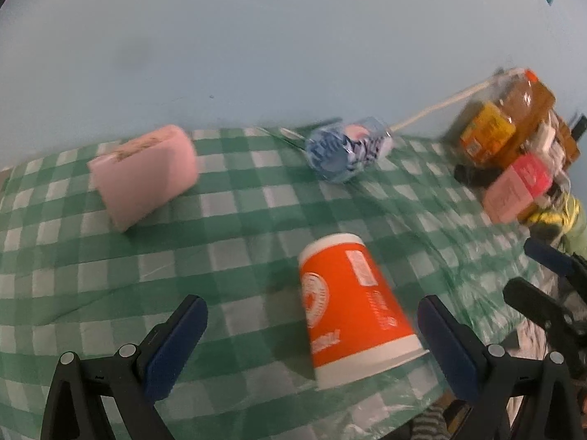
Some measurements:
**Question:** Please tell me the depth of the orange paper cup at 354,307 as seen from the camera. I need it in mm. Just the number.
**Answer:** 158

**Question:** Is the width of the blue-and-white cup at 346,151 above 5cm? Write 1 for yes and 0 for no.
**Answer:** 1

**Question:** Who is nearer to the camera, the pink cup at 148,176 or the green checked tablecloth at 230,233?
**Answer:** pink cup

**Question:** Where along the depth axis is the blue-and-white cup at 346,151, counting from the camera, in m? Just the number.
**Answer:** 0.264

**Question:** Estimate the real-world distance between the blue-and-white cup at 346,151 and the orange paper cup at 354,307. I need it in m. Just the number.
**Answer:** 0.170

